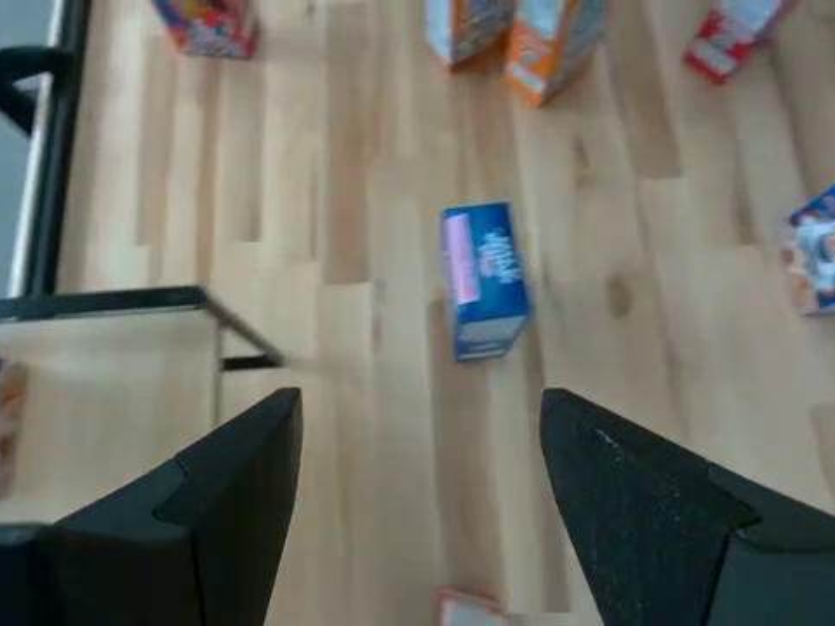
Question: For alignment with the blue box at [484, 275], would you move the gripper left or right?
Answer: right

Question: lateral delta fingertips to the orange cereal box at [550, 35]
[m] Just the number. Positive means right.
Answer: 0.117

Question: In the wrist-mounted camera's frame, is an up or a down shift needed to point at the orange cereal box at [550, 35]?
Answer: up

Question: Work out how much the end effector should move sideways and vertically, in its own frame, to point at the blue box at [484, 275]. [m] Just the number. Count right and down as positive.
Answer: (0.050, 0.033)

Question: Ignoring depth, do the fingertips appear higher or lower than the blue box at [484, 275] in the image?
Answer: lower

